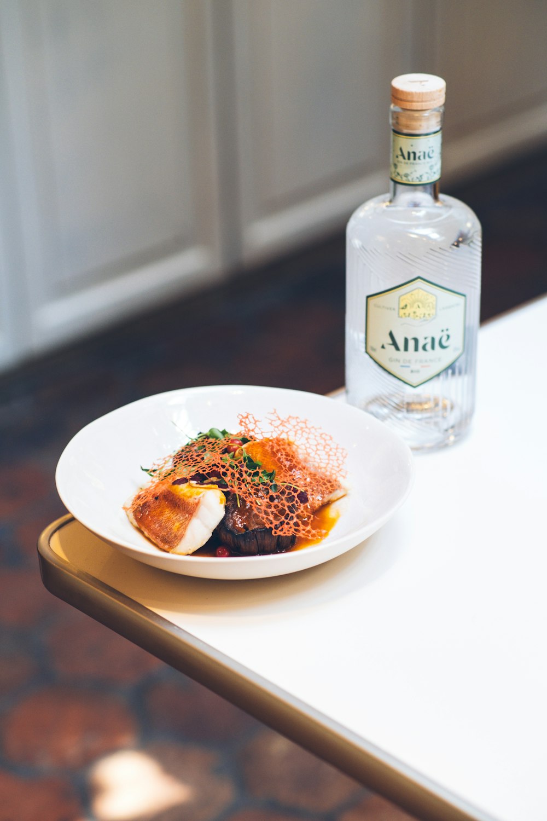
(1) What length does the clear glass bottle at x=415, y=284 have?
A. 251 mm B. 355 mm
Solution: A
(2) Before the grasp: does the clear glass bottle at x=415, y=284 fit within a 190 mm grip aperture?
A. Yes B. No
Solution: A
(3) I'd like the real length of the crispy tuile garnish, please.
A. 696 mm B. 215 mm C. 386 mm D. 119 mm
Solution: D
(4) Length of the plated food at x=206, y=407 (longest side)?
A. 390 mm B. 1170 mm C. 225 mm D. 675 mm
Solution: C
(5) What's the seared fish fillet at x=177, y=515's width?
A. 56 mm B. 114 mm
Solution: A
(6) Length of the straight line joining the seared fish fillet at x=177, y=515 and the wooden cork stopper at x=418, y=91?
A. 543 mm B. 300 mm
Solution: B
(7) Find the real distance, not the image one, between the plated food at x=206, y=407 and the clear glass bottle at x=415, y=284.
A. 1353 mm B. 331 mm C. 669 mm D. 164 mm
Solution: D
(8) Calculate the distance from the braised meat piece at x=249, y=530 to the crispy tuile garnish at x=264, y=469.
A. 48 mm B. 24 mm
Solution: A
